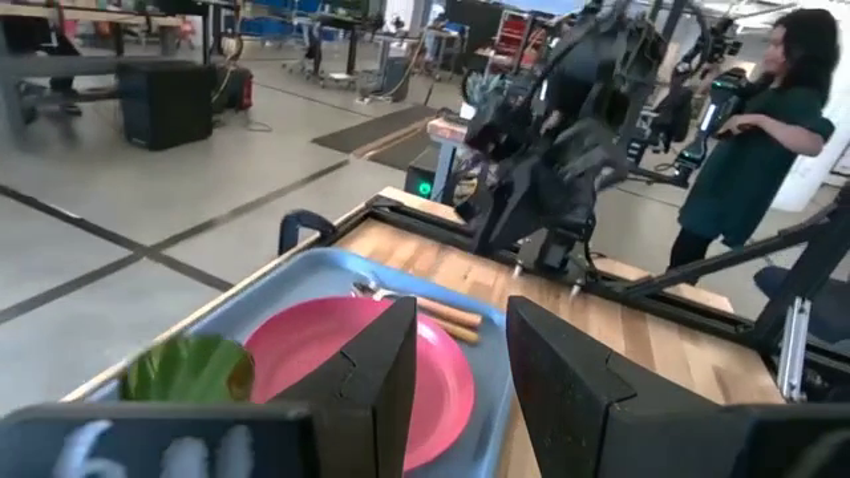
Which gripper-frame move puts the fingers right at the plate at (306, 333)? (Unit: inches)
left 6.2, down 8.9, forward 13.9
